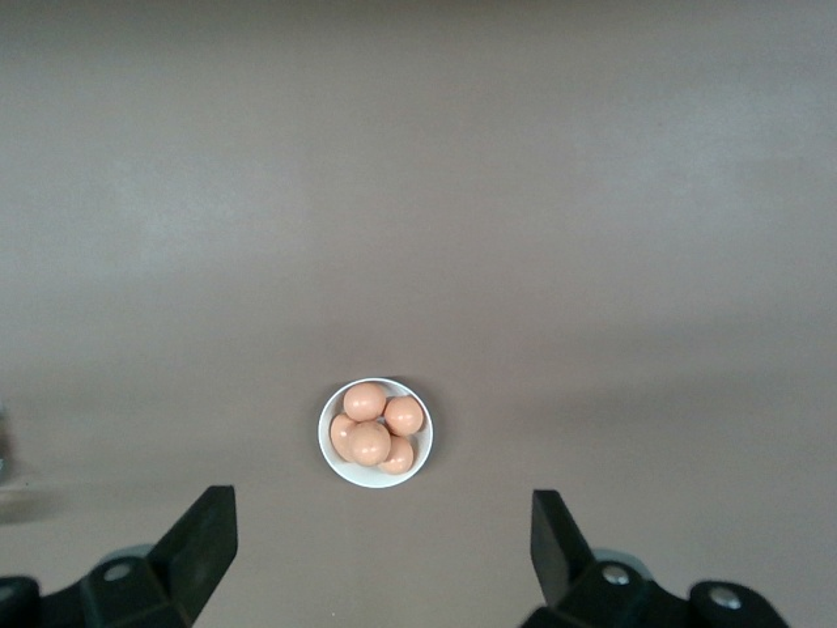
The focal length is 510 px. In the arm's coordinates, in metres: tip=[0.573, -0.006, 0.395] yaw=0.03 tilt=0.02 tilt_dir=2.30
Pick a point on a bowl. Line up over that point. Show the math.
Bowl: at (364, 476)
Going straight down, the gripper lands at: (412, 333)
Error right in the picture ~ -0.052 m
Error up in the picture ~ -0.148 m
Picture right, in the arm's axes = (cos(yaw), sin(yaw)) = (cos(0.03), sin(0.03)) = (1.000, 0.030)
Picture up, in the arm's axes = (-sin(yaw), cos(yaw)) = (-0.030, 1.000)
Move = error right * picture right + error up * picture up = -0.052 * (1.000, 0.030) + (-0.148) * (-0.030, 1.000) = (-0.048, -0.150) m
Target = tip + move = (0.573, -0.006) + (-0.048, -0.150) = (0.525, -0.156) m
Length of the move = sqrt((-0.048)**2 + (-0.150)**2) = 0.157 m
Lined up before the move (within 0.02 m)? 0.157 >= 0.02, so no
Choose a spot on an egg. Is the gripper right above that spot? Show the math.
Egg: at (364, 399)
Going straight down, the gripper lands at: (412, 333)
Error right in the picture ~ -0.049 m
Error up in the picture ~ -0.061 m
Picture right, in the arm's axes = (cos(yaw), sin(yaw)) = (cos(0.03), sin(0.03)) = (1.000, 0.030)
Picture up, in the arm's axes = (-sin(yaw), cos(yaw)) = (-0.030, 1.000)
Move = error right * picture right + error up * picture up = -0.049 * (1.000, 0.030) + (-0.061) * (-0.030, 1.000) = (-0.047, -0.062) m
Target = tip + move = (0.573, -0.006) + (-0.047, -0.062) = (0.526, -0.068) m
Length of the move = sqrt((-0.047)**2 + (-0.062)**2) = 0.078 m
Lined up (within 0.02 m)? 0.078 >= 0.02, so no
